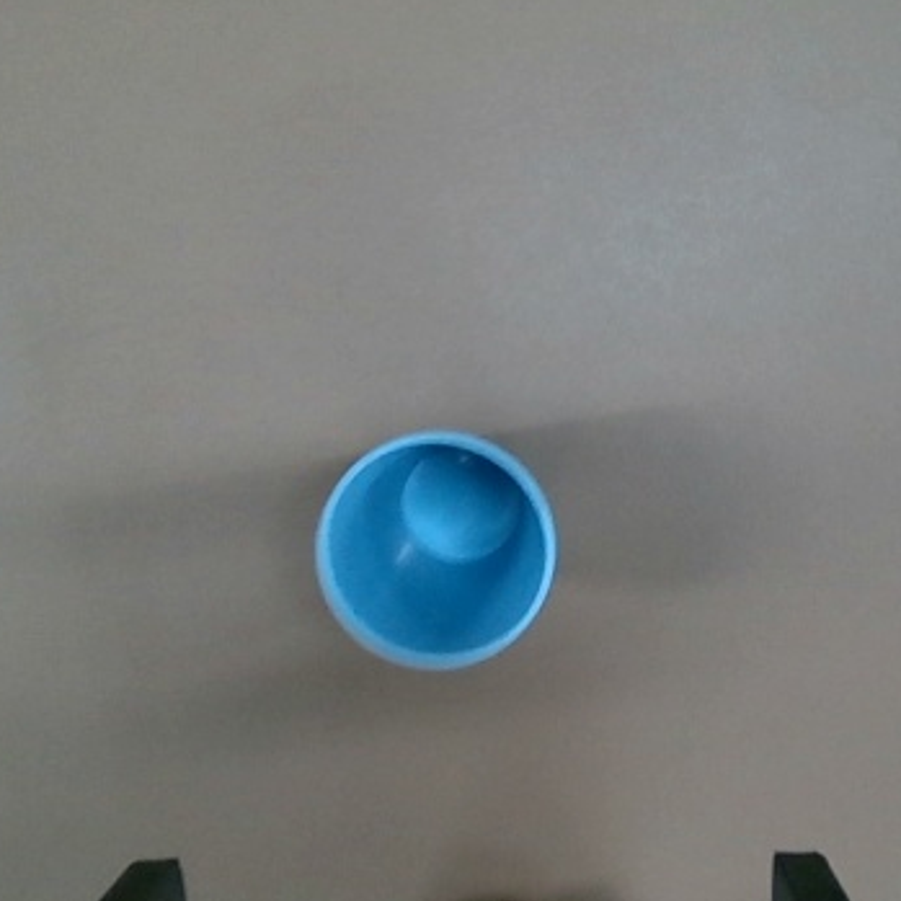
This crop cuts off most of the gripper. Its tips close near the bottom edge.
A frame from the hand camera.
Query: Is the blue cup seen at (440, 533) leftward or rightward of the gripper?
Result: Left.
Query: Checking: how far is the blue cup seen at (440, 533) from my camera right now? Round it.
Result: 0.45 m.
